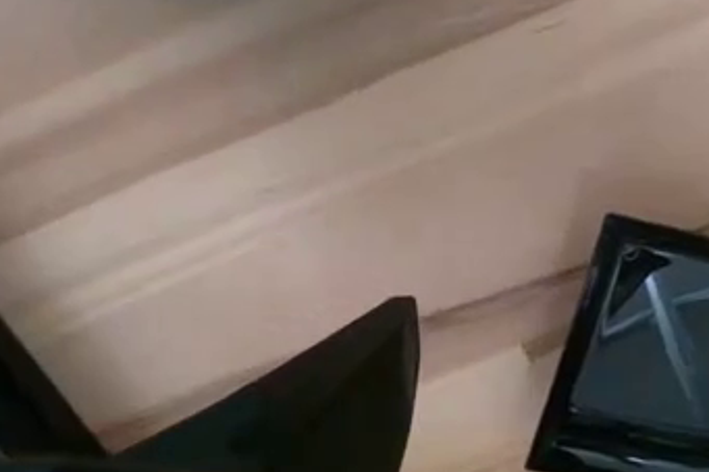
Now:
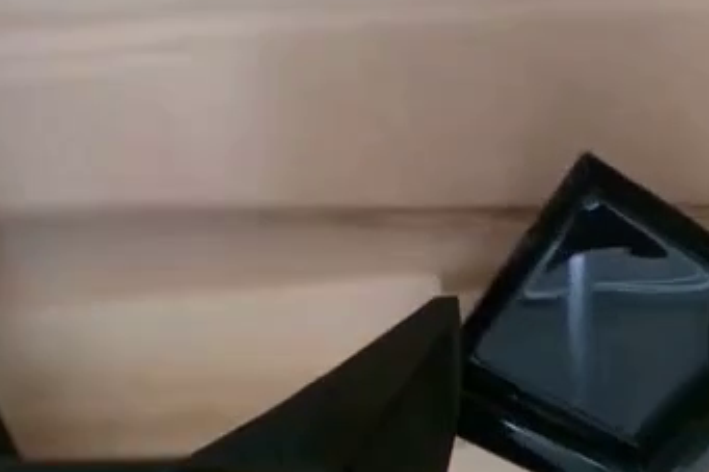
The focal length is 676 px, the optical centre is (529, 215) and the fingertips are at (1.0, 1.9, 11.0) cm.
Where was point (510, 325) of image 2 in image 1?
[596, 365]
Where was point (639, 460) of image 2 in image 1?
out of view
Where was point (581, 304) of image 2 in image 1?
[667, 321]
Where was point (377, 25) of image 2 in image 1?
[410, 165]
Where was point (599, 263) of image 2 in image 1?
[668, 281]
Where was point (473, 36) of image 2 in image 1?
[489, 147]
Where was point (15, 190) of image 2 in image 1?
[171, 380]
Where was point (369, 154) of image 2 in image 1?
[437, 265]
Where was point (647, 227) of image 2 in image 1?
[683, 254]
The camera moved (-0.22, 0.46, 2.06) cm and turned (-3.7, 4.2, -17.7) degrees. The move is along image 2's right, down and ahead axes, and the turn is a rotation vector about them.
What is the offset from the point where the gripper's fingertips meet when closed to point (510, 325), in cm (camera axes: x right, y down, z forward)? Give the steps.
Same point in image 1: (596, 365)
Lens distortion: small
Without the rotation = (596, 365) rotated by (3.7, -4.2, 17.7) degrees = (505, 326)
Parallax in x = 505 − 510 = -5 px, too small to triangulate
Estimated depth ≈ 12.7 cm
Right of the camera = (x − centre x) × depth / focal length = (510 − 529) × 12.7 / 676 = -0.4 cm
Down from the camera = (y − centre y) × depth / focal length = (325 − 215) × 12.7 / 676 = 2.1 cm
Offset = (right, down, depth) − fingertips = (-0.4, 2.1, 12.7) − (1.0, 1.9, 11.0) = (-1.4, 0.2, 1.7) cm
Is that point where the fingertips would close? no
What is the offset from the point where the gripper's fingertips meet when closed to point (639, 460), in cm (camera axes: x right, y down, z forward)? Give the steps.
Same point in image 1: out of view, so can't triangulate
Estimated depth ≈ 14.0 cm
Right of the camera = (x − centre x) × depth / focal length = (639 − 529) × 14.0 / 676 = 2.3 cm
Down from the camera = (y − centre y) × depth / focal length = (460 − 215) × 14.0 / 676 = 5.1 cm
Offset = (right, down, depth) − fingertips = (2.3, 5.1, 14.0) − (1.0, 1.9, 11.0) = (1.3, 3.2, 3.0) cm
Is that point where the fingertips would close? no
